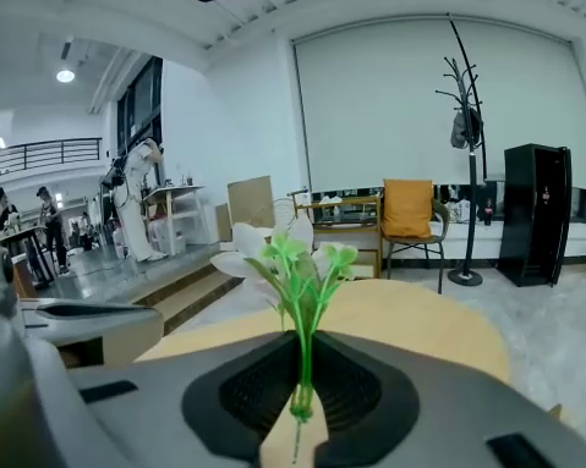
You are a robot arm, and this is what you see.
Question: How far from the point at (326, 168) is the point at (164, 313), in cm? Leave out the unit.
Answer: 188.3

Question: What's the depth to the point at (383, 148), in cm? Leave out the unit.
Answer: 150.3

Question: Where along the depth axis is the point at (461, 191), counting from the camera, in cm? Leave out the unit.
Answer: 127.6

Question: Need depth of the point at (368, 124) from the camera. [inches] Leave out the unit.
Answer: 59.2

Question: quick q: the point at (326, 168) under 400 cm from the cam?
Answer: Yes.

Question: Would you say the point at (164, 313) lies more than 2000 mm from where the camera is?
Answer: No.

